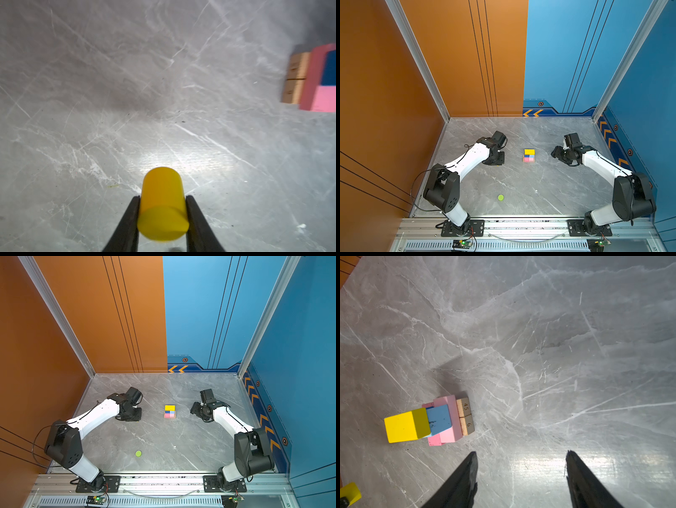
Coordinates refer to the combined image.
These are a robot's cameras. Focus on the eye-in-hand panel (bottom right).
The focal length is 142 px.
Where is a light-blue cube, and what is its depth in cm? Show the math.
Pixel: (438, 418)
Endpoints: (434, 407), (439, 432)
Apparent span = sqrt((439 - 434)^2 + (432 - 407)^2) = 25 px
Physical span ≈ 3.0 cm
Depth = focal length * physical span / apparent span = 142 * 3.0 / 25 = 17.0 cm
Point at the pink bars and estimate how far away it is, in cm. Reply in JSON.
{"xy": [456, 426], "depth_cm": 19.8}
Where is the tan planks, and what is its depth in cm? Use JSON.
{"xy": [467, 418], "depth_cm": 20.7}
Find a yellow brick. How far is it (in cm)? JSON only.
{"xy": [401, 427], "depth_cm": 16.0}
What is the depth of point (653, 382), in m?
0.12
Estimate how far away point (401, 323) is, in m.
0.28
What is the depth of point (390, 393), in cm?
30.7
